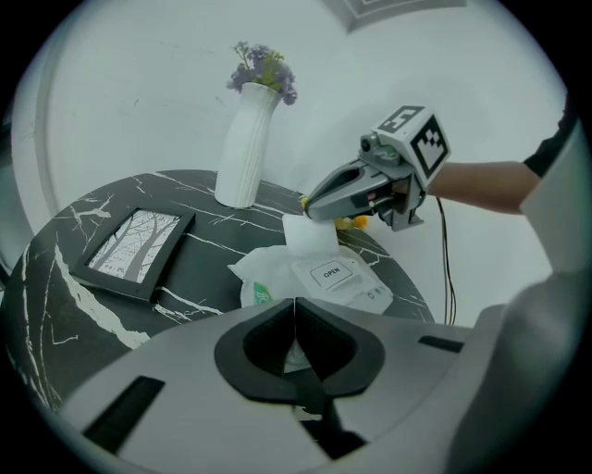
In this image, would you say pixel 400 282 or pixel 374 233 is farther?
pixel 374 233

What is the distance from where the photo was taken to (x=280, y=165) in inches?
23.81

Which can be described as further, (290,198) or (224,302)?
(290,198)

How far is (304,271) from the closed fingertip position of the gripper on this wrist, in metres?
0.028

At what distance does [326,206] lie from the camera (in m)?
0.160

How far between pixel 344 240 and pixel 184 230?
338mm

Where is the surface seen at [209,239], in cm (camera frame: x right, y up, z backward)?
(-12.3, -0.8, -18.5)

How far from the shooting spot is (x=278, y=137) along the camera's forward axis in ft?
1.694

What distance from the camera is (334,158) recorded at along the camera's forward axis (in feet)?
1.673

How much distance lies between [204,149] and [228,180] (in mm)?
270

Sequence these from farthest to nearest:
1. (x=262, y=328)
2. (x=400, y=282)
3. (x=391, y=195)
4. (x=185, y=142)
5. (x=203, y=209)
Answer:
(x=185, y=142), (x=400, y=282), (x=203, y=209), (x=391, y=195), (x=262, y=328)

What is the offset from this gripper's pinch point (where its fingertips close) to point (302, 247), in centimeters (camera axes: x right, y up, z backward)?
(0.3, 3.6, -6.1)

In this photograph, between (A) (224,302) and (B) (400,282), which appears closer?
(A) (224,302)

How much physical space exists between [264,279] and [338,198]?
0.116 meters

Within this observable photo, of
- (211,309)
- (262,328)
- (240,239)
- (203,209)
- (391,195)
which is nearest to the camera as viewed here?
(262,328)

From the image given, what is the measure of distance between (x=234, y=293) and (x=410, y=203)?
221 mm

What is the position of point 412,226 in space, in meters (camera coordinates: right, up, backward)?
(0.184, 0.011, -0.180)

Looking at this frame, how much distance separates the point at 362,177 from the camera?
0.153 m

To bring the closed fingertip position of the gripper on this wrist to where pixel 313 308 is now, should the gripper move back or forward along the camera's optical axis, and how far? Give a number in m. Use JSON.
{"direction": "back", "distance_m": 0.023}

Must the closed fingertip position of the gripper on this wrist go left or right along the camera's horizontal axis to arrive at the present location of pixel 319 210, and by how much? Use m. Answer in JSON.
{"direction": "right", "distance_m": 0.022}

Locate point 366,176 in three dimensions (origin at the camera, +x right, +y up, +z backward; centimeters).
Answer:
(8.6, 6.8, -14.8)

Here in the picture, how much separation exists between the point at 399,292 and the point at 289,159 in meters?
0.653

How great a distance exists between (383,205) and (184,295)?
255 millimetres

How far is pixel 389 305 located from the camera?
201 mm

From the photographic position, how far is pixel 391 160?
4.99 inches

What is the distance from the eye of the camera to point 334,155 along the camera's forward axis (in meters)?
0.508

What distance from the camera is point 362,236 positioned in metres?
0.419
